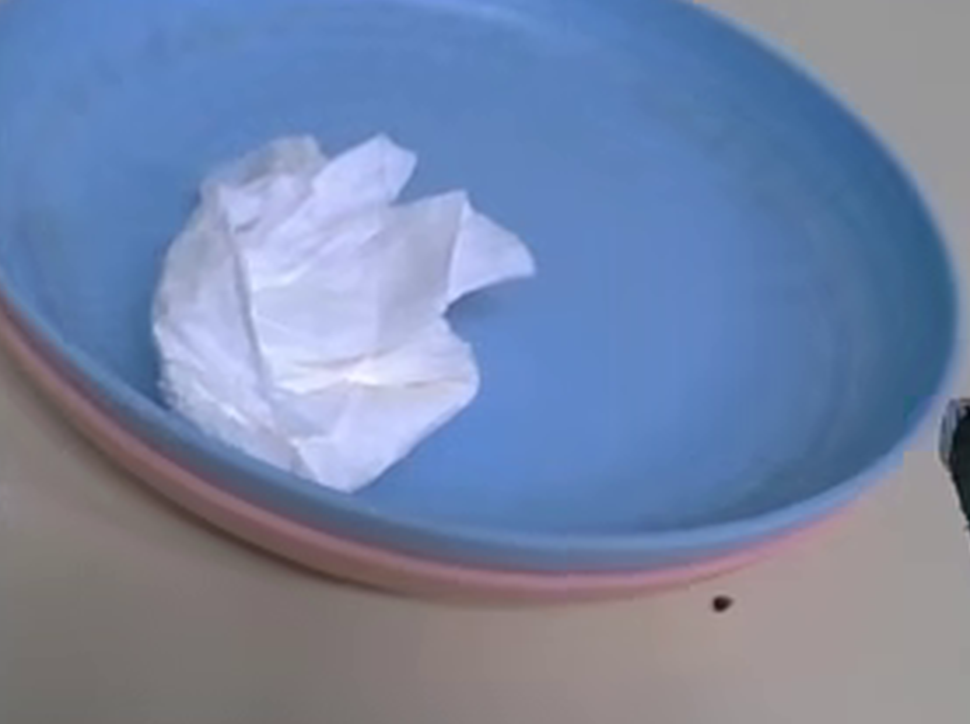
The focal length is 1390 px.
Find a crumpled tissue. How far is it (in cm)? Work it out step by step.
Pixel: (327, 302)
Endpoints: (185, 225), (477, 384)
Size in the image = √((477 - 185)² + (384 - 225)²) = 332 px
Real size ≈ 6.0 cm
Depth = focal length × real size / size in the image = 1390 × 6.0 / 332 = 25.1 cm
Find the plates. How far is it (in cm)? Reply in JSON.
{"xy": [695, 292], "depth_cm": 29.4}
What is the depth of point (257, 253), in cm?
24.3
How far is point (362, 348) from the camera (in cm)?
23.9
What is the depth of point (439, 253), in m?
0.25
